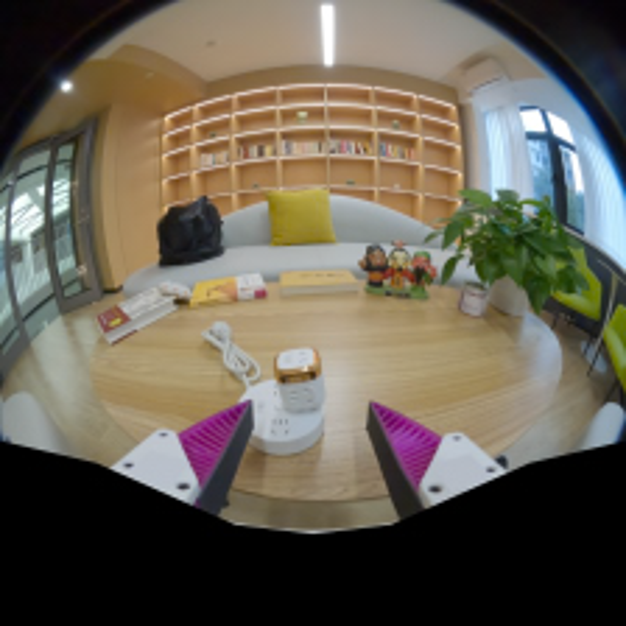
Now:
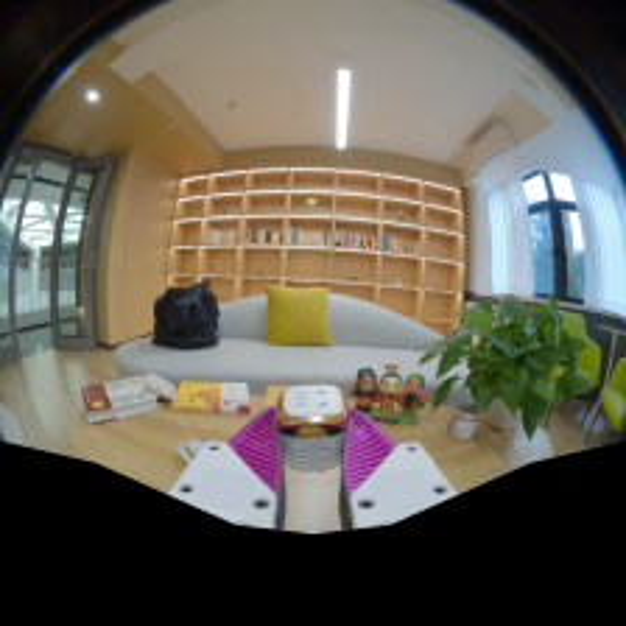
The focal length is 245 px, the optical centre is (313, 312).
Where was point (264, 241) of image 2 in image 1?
[257, 155]
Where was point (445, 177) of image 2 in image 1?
[440, 93]
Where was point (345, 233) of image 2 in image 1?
[339, 141]
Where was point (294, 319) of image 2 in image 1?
[297, 220]
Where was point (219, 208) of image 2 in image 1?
[207, 133]
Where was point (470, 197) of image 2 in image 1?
[467, 113]
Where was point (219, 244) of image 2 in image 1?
[211, 165]
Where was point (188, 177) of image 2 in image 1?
[171, 113]
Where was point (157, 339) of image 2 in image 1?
[164, 260]
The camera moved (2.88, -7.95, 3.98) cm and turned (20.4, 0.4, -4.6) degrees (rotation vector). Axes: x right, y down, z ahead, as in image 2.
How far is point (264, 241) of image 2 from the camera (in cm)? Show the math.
Same point in image 1: (257, 155)
Lens distortion: too large to triangulate
Depth ≈ 289.7 cm
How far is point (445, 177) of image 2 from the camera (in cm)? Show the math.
Same point in image 1: (440, 93)
Lens distortion: too large to triangulate
Depth ≈ 246.4 cm
